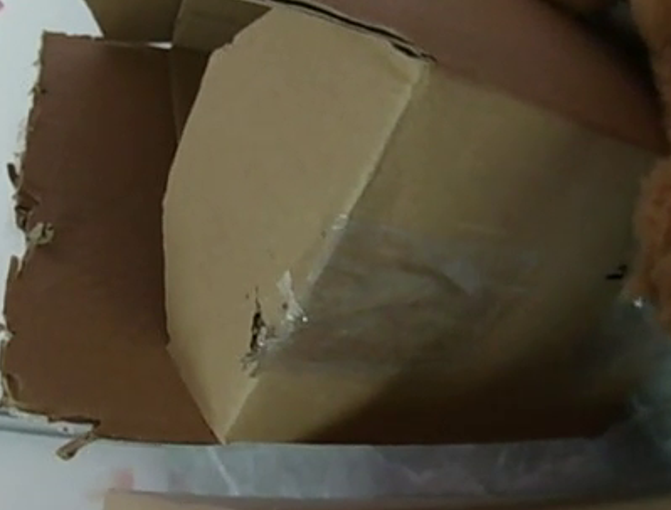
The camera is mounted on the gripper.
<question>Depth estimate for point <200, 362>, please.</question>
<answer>20.7 cm</answer>
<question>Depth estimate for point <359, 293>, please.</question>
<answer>17.0 cm</answer>
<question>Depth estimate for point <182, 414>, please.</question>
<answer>20.4 cm</answer>
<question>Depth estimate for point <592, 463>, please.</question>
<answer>27.3 cm</answer>
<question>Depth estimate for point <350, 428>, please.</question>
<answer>21.4 cm</answer>
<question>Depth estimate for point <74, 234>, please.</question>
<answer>23.6 cm</answer>
